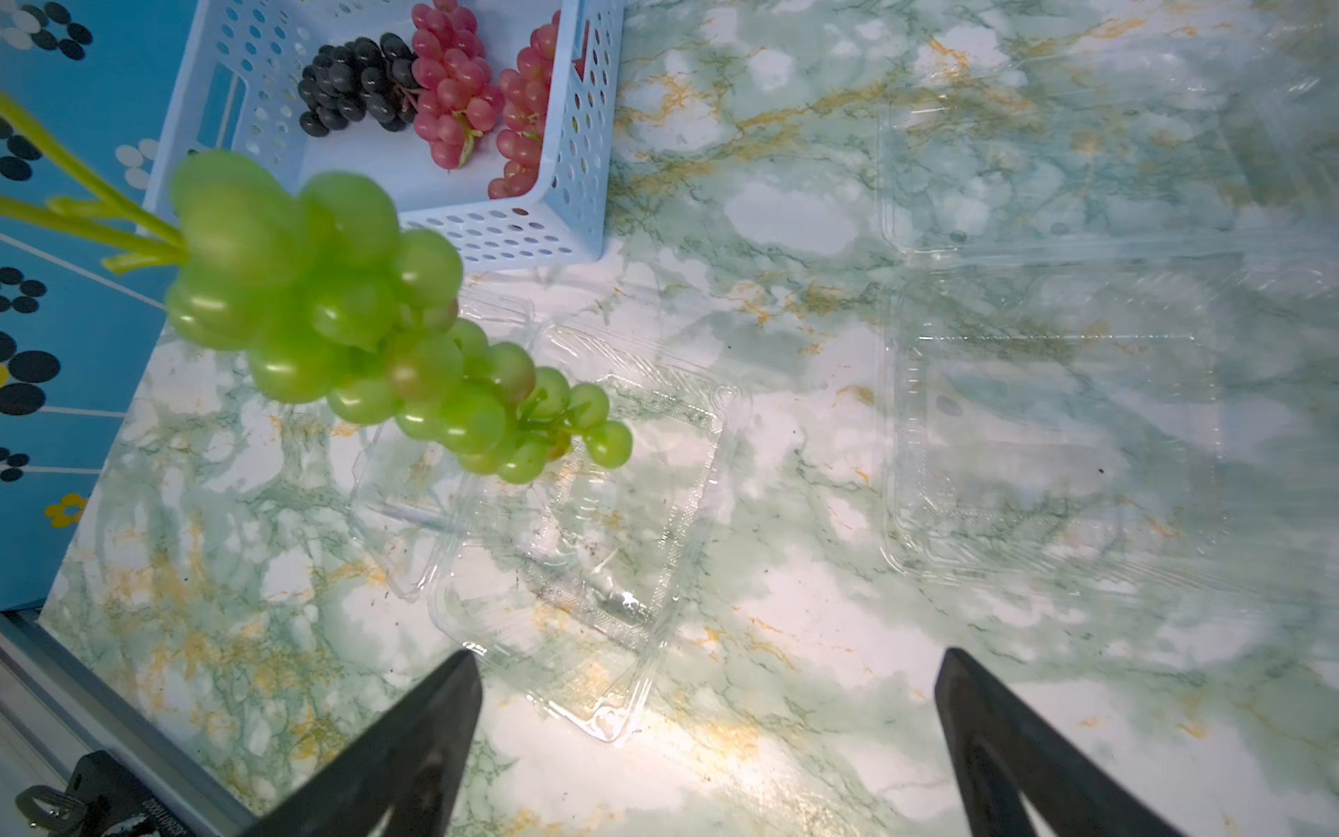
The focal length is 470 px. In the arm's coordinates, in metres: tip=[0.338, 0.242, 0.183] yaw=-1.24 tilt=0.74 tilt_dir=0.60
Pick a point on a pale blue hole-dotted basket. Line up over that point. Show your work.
Pale blue hole-dotted basket: at (508, 224)
Where the gripper would land: (769, 587)
Error right in the picture: about -0.139 m
Error up in the picture: about 0.189 m
Picture right, in the arm's axes = (cos(yaw), sin(yaw)) = (cos(-1.24), sin(-1.24)) = (0.325, -0.946)
Picture up, in the arm's axes = (-sin(yaw), cos(yaw)) = (0.946, 0.325)
Move = error right * picture right + error up * picture up = -0.139 * (0.325, -0.946) + 0.189 * (0.946, 0.325) = (0.134, 0.193) m
New position = tip + move = (0.338, 0.242) + (0.134, 0.193) = (0.472, 0.435) m
Length of the move = sqrt(0.134^2 + 0.193^2) = 0.235 m
Lined up to begin with (within 0.02 m)? 0.235 >= 0.02, so no
